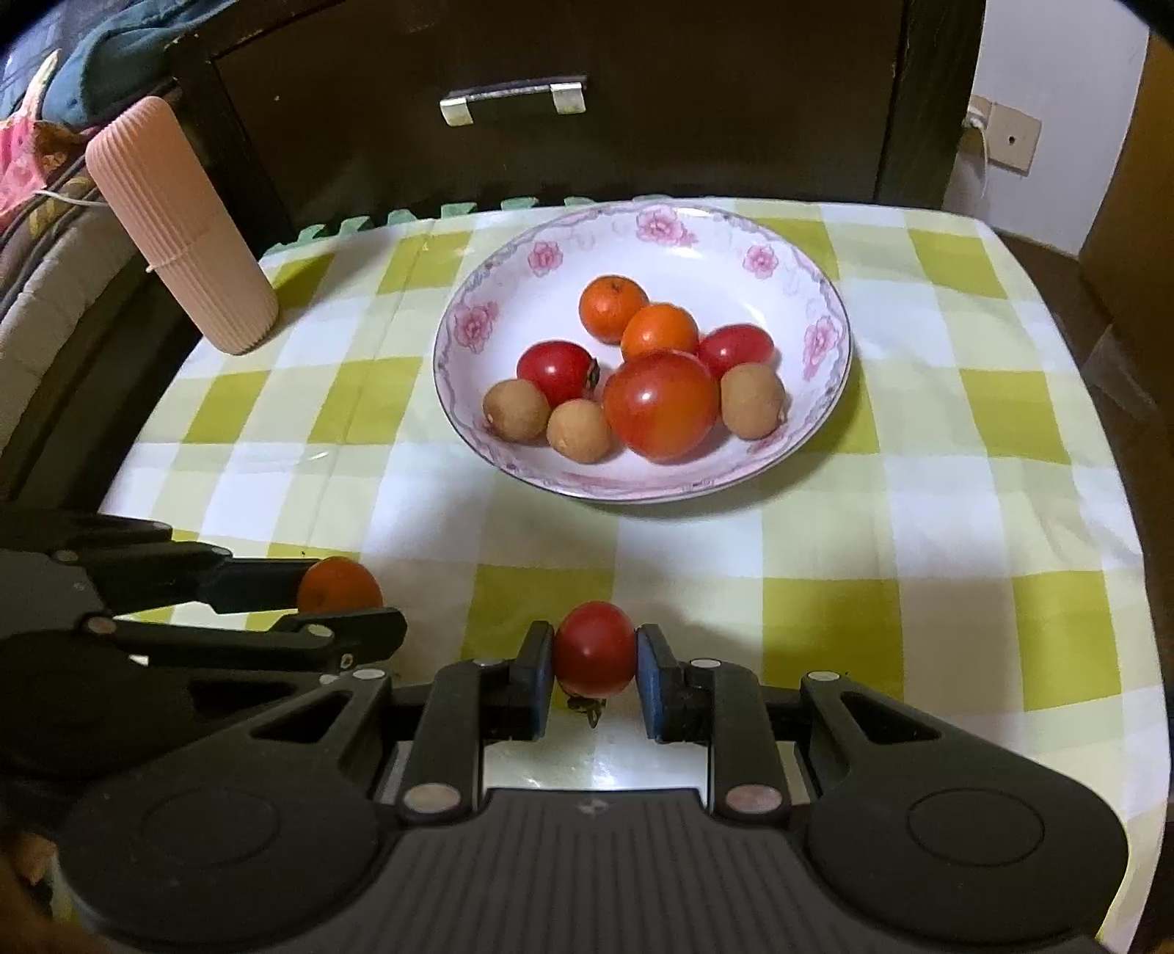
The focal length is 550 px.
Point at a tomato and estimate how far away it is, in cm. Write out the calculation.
Pixel: (662, 402)
Opposite edges: (623, 442), (702, 363)
Apparent size = √((702 − 623)² + (442 − 363)²) = 112 px
Physical size ≈ 4.1 cm
Depth = focal length × physical size ÷ apparent size = 550 × 4.1 ÷ 112 = 20.1 cm
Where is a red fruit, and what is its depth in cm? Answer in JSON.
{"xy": [731, 346], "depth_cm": 21.2}
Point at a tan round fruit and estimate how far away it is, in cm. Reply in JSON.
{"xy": [752, 389], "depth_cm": 19.2}
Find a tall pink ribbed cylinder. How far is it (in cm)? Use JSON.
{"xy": [234, 293], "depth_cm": 26.4}
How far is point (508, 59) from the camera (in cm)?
23.7
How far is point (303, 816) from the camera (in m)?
0.05
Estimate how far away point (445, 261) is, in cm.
30.7
